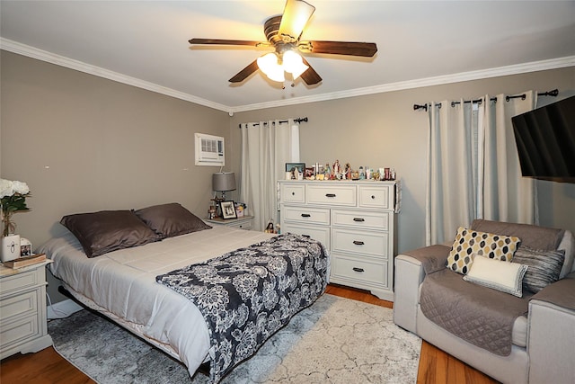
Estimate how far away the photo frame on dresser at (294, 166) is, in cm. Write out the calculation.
Opposite edges: (285, 166), (305, 167)
Actual span ≈ 29.4 cm
Span in pixels = √((305 - 285)² + (167 - 166)²) = 20 px
Focal length ≈ 280 px
Distance = focal length · actual span / span in pixels = 280 · 29.4 / 20 = 411.6 cm
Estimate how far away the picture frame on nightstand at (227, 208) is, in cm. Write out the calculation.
Opposite edges: (226, 200), (229, 219)
Actual span ≈ 28.2 cm
Span in pixels = √((229 - 226)² + (219 - 200)²) = 19 px
Distance = focal length · actual span / span in pixels = 280 · 28.2 / 19 = 415.6 cm
